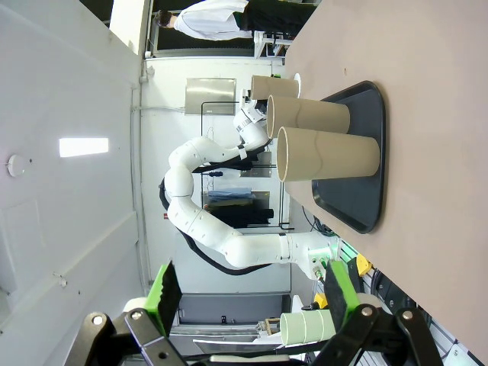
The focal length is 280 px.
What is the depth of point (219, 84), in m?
4.112
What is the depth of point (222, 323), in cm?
470.9
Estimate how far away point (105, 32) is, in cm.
268.2
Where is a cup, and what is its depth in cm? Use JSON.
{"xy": [309, 154], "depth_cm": 38.9}
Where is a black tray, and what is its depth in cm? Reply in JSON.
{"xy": [353, 200], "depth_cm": 50.8}
